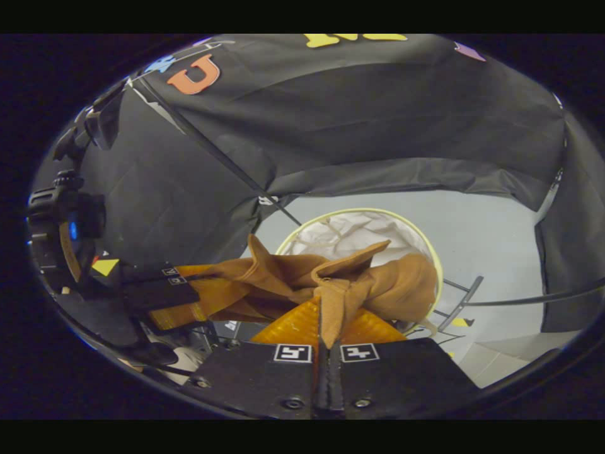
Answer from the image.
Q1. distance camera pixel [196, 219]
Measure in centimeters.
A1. about 103.0 centimeters

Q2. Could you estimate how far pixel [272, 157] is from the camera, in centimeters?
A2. about 79.4 centimeters

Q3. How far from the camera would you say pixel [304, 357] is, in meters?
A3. about 0.061 meters

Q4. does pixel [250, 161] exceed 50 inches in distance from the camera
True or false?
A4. false

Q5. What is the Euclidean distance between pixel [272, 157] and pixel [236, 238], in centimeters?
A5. about 75.0 centimeters

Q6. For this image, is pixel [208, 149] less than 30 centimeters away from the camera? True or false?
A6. false

